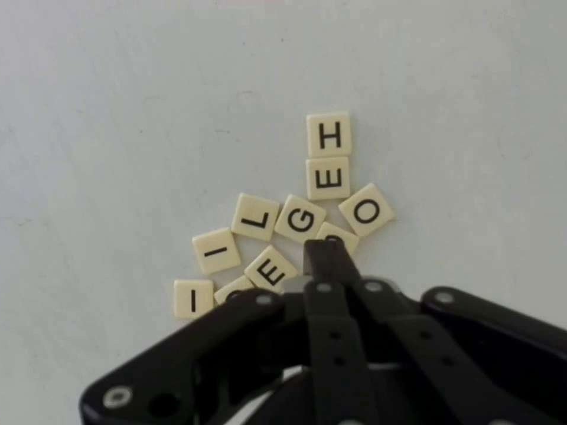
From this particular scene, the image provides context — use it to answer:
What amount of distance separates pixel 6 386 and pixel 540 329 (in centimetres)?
23.7

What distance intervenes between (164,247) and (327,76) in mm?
108

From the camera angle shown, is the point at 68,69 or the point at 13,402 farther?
the point at 13,402

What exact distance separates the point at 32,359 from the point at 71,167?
0.10 meters

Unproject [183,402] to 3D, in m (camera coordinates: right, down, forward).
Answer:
(-0.020, 0.038, 0.085)

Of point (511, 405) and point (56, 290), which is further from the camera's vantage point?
point (56, 290)

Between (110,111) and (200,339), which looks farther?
(110,111)

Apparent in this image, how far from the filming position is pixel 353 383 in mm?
82

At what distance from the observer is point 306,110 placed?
195 millimetres

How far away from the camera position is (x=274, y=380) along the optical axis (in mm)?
122

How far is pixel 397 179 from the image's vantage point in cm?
20.2

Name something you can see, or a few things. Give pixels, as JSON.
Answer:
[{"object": "cream letter tile", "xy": [345, 237]}]

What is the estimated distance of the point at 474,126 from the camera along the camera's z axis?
200 mm

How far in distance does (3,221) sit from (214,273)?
0.341ft

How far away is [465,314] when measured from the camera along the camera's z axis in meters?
0.12

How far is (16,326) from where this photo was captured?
207 millimetres

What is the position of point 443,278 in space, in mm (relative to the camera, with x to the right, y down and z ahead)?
(74, 31, 210)

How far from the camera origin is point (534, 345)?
105mm
